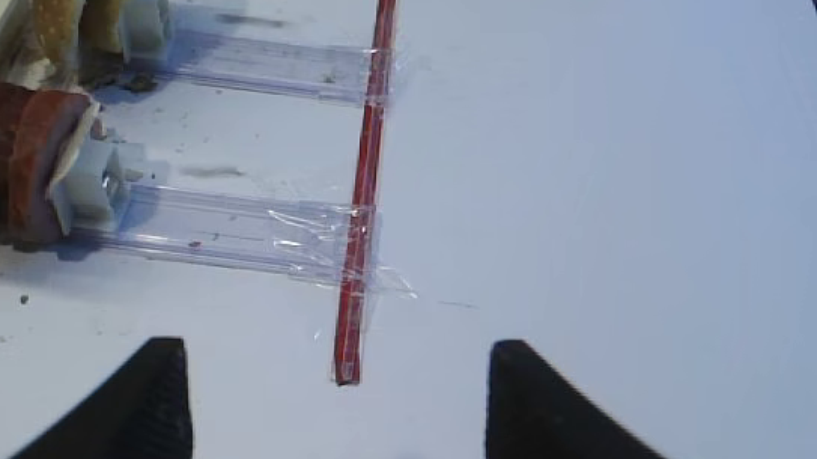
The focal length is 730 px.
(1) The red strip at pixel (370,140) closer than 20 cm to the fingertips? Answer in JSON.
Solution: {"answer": false}
